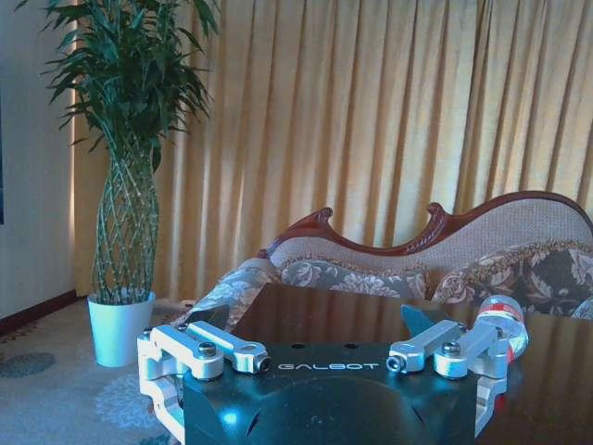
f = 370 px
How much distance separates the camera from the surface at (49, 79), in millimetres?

2282 mm

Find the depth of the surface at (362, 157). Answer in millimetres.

2392 mm

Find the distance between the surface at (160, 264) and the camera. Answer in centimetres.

257.1 cm

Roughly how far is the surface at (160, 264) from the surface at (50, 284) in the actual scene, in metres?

0.726 m

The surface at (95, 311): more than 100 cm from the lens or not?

Yes

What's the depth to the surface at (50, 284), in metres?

2.445 m

